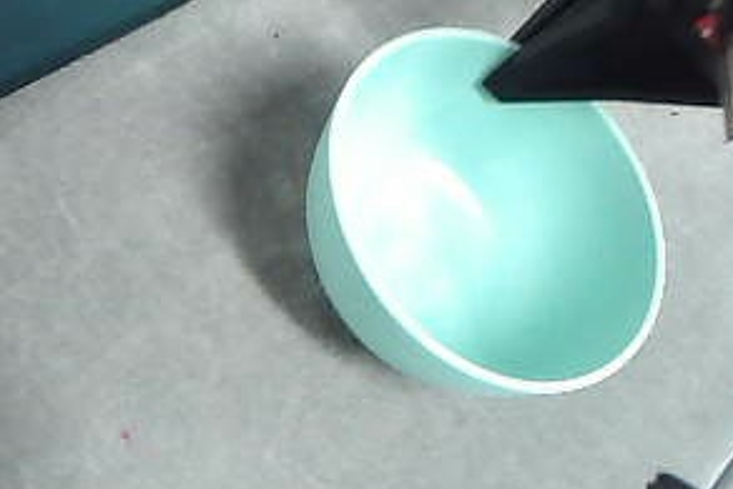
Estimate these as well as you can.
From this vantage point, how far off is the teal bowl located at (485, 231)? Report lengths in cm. About 41.7 cm
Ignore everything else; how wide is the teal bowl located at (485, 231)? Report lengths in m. About 0.116 m
